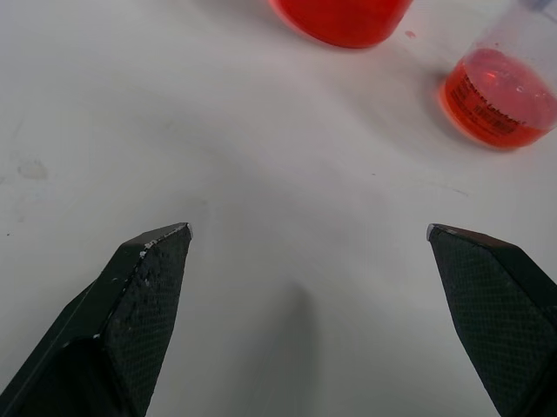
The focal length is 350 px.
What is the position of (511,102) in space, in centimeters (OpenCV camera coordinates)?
(12.1, -5.6, 17.6)

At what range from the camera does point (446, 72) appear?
0.735 feet

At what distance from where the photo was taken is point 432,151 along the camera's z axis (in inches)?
7.32

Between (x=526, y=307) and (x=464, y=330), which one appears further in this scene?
(x=464, y=330)

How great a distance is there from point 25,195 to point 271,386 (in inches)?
4.27

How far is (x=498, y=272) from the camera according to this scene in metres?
0.070

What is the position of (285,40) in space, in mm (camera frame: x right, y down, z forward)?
(5, -98, 197)

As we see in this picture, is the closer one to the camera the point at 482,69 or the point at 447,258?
the point at 447,258

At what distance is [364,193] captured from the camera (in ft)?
0.505

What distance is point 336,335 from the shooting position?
120 mm

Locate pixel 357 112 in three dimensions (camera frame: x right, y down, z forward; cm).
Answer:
(4.2, -5.2, 18.3)

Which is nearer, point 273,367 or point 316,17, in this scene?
point 273,367

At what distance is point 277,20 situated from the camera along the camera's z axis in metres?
0.203

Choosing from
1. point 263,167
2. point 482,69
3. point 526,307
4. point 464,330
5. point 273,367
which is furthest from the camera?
point 482,69

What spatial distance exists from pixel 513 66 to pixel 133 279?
8.03 inches

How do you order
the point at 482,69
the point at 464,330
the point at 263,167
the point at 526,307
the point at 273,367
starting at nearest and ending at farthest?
1. the point at 526,307
2. the point at 464,330
3. the point at 273,367
4. the point at 263,167
5. the point at 482,69

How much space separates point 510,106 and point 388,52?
0.260 ft

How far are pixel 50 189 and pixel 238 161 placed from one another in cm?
7.1

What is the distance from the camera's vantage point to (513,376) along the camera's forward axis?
0.064 metres

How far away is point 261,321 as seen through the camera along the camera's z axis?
117mm

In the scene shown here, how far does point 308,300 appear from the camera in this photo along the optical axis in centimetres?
12.5

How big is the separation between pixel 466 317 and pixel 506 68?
0.156 m

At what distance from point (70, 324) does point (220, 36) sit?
169 millimetres
